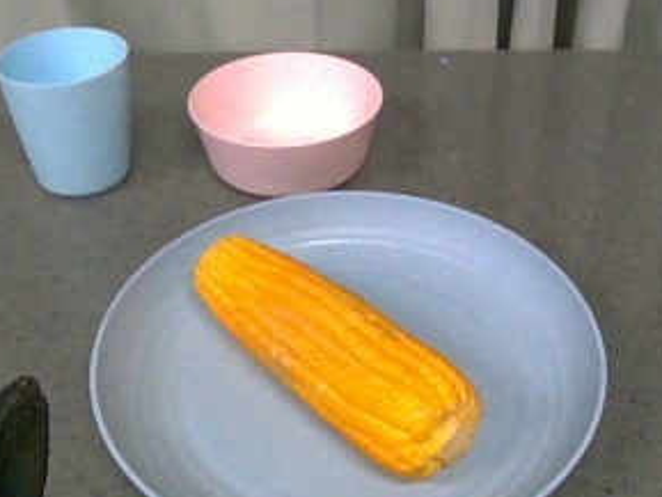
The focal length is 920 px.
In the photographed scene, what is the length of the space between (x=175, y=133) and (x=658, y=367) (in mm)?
339

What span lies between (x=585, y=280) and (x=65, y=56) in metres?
0.333

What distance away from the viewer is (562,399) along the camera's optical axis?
0.390 metres

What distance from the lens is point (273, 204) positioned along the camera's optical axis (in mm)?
486

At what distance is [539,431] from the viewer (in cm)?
38.0

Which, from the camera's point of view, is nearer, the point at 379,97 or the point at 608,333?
the point at 608,333

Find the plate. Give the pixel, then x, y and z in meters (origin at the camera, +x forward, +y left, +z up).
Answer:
(186, 413), at (0.397, 0.062, -0.070)

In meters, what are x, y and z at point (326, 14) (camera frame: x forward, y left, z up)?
(0.696, 0.003, 0.181)

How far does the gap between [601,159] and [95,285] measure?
0.318 meters

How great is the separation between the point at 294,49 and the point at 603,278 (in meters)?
0.334

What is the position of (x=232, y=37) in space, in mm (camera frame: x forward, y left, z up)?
(710, 77, 166)

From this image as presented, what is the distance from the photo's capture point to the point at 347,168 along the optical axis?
1.785 ft

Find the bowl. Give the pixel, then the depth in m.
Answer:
(285,120), 0.603 m

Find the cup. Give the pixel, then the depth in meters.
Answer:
(65, 108), 0.503 meters

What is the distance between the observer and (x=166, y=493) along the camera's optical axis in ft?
1.141

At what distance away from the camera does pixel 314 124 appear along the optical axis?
59.8cm

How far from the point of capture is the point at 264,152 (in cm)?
51.5

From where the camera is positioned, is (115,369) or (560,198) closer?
(115,369)

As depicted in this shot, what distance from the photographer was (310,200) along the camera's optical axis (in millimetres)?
491

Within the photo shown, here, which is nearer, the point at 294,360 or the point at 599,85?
the point at 294,360
